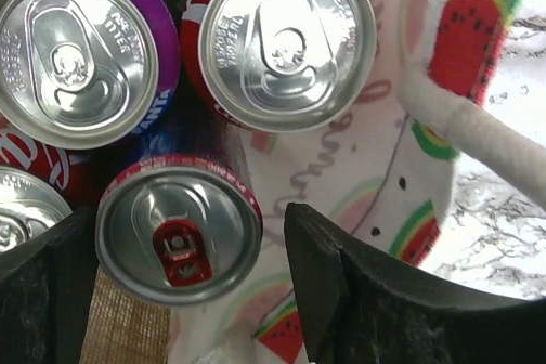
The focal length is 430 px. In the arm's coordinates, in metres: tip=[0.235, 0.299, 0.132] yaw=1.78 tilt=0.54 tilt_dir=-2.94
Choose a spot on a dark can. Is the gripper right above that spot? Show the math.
Dark can: at (179, 224)
Going straight down, the gripper lands at: (193, 211)
Offset right in the picture ≈ -0.004 m
Offset up in the picture ≈ 0.006 m (measured parallel to the ground, though from here the point appears below the landing spot)
Picture right, in the arm's axes = (cos(yaw), sin(yaw)) = (cos(1.78), sin(1.78)) = (-0.208, 0.978)
Picture up, in the arm's axes = (-sin(yaw), cos(yaw)) = (-0.978, -0.208)
Move = offset right * picture right + offset up * picture up = -0.004 * (-0.208, 0.978) + 0.006 * (-0.978, -0.208) = (-0.005, -0.005) m
Target = tip + move = (0.235, 0.299) + (-0.005, -0.005) = (0.230, 0.294) m
Length of the move = sqrt((-0.005)^2 + (-0.005)^2) = 0.007 m
Lined up (within 0.02 m)? 0.007 < 0.02, so yes
